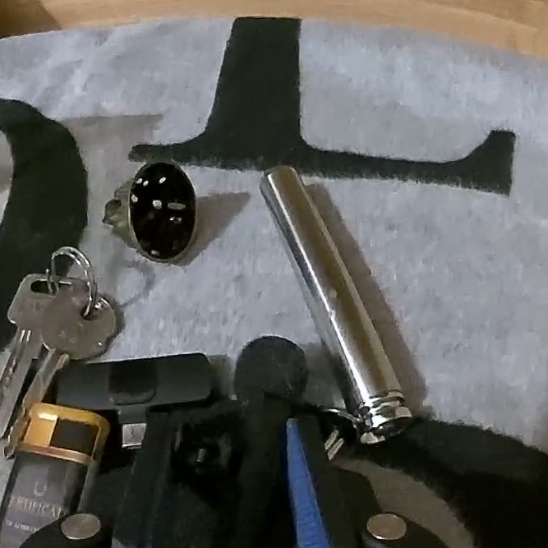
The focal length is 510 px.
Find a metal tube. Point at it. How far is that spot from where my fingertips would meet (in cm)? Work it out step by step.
Where the fingertips would meet: pixel (232, 449), depth ≈ 12.9 cm
Metal tube: pixel (366, 377), depth ≈ 13.2 cm
Forward = object depth - fingertip depth = 13.2 - 12.9 = 0.3 cm
Right of the fingertips ≈ 3.6 cm
Down from the fingertips ≈ -1.8 cm
Distance = √(forward² + right² + down²) = √(0.3² + 3.6² + (-1.8)²) = 4.0 cm
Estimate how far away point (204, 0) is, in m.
0.304
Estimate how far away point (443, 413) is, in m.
0.133
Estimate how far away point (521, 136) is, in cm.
20.8
